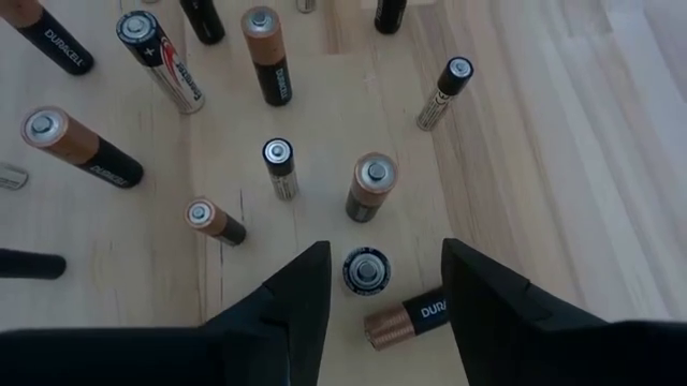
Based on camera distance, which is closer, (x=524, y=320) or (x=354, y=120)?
(x=524, y=320)

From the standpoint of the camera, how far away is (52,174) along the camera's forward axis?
15.2 cm

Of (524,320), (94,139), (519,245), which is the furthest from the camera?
(519,245)

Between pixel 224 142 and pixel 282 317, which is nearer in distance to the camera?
pixel 282 317

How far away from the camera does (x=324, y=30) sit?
0.181 metres

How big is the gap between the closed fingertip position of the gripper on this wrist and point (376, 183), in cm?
2.2

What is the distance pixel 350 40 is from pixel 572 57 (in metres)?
0.120

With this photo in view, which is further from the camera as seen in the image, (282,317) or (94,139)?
(94,139)

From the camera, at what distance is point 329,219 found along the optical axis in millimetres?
154

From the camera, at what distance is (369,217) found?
0.147 m

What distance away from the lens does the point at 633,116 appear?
0.178 m

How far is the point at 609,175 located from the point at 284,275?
169mm

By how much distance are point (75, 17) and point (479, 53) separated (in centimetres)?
20.7

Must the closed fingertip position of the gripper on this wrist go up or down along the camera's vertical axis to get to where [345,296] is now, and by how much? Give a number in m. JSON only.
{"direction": "down", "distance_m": 0.024}

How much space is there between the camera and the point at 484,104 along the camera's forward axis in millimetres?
175

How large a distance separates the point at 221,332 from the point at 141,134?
153mm

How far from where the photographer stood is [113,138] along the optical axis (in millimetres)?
158

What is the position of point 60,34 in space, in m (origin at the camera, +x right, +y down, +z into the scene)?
(-0.121, -0.068, 0.146)

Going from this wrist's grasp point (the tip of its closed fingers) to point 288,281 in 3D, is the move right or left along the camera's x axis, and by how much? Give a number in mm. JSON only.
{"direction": "left", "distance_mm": 23}

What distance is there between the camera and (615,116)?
0.177 m

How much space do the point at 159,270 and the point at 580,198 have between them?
7.54 inches

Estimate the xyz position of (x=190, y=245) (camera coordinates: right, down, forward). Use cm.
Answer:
(-6.6, 2.1, 14.8)

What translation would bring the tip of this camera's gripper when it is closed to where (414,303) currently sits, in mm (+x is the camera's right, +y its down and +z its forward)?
(16, 24, 26)

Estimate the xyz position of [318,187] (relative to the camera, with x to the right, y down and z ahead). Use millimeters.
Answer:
(-12, -4, 158)

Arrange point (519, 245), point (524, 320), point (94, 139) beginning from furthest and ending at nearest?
1. point (519, 245)
2. point (94, 139)
3. point (524, 320)

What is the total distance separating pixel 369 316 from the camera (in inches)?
5.46

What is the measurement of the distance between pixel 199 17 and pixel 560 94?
0.182m
